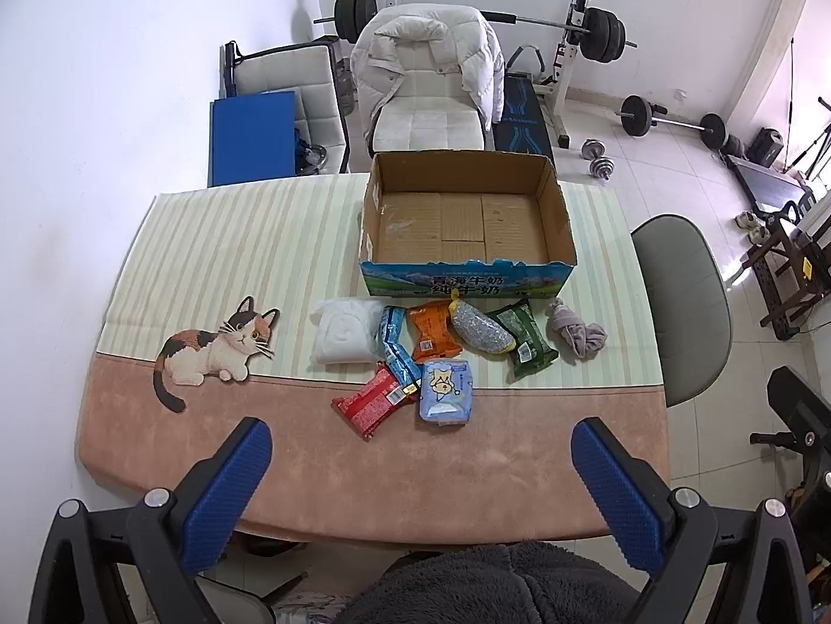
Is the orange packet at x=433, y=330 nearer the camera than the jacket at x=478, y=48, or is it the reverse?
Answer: The orange packet.
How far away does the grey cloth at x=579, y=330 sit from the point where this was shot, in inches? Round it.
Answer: 22 in.
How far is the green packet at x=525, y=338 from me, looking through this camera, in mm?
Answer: 543 mm.
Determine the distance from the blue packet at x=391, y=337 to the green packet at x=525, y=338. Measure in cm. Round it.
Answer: 20 cm.
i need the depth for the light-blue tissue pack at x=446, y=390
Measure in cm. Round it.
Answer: 51 cm.
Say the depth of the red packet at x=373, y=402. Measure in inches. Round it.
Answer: 20 in.
